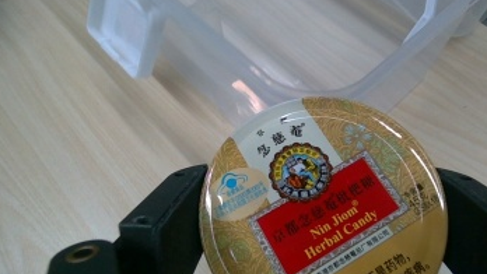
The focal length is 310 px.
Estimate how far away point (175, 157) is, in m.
0.237
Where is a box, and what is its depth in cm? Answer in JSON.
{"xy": [267, 49], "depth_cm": 28.7}
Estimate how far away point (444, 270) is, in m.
0.207
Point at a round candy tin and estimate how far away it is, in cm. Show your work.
Pixel: (325, 217)
Edge pixels: (202, 212), (445, 212)
Apparent size = 445 - 202 = 243 px
Physical size: about 5.8 cm
Distance = focal length * physical size / apparent size = 310 * 5.8 / 243 = 7.4 cm
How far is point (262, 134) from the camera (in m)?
0.079
